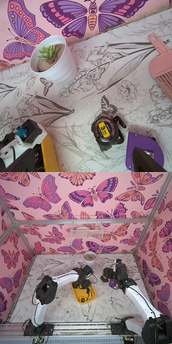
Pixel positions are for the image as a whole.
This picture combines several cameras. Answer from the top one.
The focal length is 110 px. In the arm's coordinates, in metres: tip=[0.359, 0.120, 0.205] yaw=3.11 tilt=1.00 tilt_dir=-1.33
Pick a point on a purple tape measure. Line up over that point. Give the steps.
Purple tape measure: pixel (140, 142)
Going straight down, the gripper lands at: (115, 154)
Error right in the picture ~ 0.057 m
Error up in the picture ~ 0.023 m
Picture right, in the arm's axes = (cos(yaw), sin(yaw)) = (cos(3.11), sin(3.11)) = (-1.000, 0.032)
Picture up, in the arm's axes = (-sin(yaw), cos(yaw)) = (-0.032, -1.000)
Move = error right * picture right + error up * picture up = 0.057 * (-1.000, 0.032) + 0.023 * (-0.032, -1.000) = (-0.058, -0.021) m
Target = tip + move = (0.359, 0.120) + (-0.058, -0.021) = (0.301, 0.099) m
Distance to move = sqrt((-0.058)**2 + (-0.021)**2) = 0.062 m
Lined up before moving (within 0.02 m)? 0.062 >= 0.02, so no
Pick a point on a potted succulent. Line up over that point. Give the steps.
Potted succulent: pixel (51, 57)
Going straight down, the gripper lands at: (115, 154)
Error right in the picture ~ -0.138 m
Error up in the picture ~ 0.235 m
Picture right, in the arm's axes = (cos(yaw), sin(yaw)) = (cos(3.11), sin(3.11)) = (-1.000, 0.032)
Picture up, in the arm's axes = (-sin(yaw), cos(yaw)) = (-0.032, -1.000)
Move = error right * picture right + error up * picture up = -0.138 * (-1.000, 0.032) + 0.235 * (-0.032, -1.000) = (0.130, -0.239) m
Target = tip + move = (0.359, 0.120) + (0.130, -0.239) = (0.489, -0.119) m
Distance to move = sqrt(0.130**2 + (-0.239)**2) = 0.272 m
Lined up before moving (within 0.02 m)? 0.272 >= 0.02, so no
